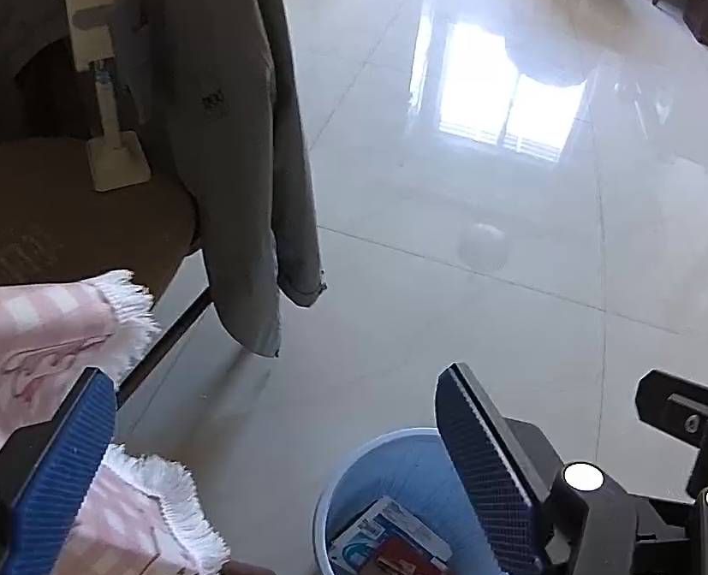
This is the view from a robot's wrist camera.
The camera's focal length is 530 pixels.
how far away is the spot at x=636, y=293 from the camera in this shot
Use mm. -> 1132 mm
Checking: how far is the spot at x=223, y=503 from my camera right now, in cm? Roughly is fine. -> 77 cm
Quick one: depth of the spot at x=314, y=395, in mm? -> 911 mm
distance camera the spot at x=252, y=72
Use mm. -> 455 mm
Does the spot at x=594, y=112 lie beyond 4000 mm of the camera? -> no
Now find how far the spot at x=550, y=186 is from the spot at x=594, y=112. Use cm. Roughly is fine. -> 53 cm
